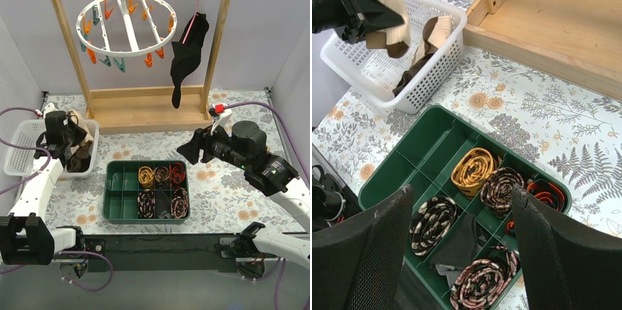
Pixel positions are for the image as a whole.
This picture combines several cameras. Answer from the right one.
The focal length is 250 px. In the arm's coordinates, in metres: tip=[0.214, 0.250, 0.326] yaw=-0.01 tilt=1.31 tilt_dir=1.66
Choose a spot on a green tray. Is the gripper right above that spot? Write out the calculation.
Green tray: at (386, 174)
Spot straight below the gripper: (531, 241)
Gap right in the image ≈ -0.253 m
Gap up in the image ≈ 0.125 m
Image right, in the arm's axes = (cos(yaw), sin(yaw)) = (cos(-0.01), sin(-0.01)) = (1.000, -0.010)
Image up, in the arm's axes = (-sin(yaw), cos(yaw)) = (0.010, 1.000)
Move = gap right · image right + gap up · image up = -0.253 · (1.000, -0.010) + 0.125 · (0.010, 1.000) = (-0.252, 0.128) m
Target = tip + move = (0.214, 0.250) + (-0.252, 0.128) = (-0.038, 0.378) m
Length of the move = √((-0.252)² + 0.128²) = 0.283 m
Lined up (within 0.02 m)? 0.283 ≥ 0.02, so no
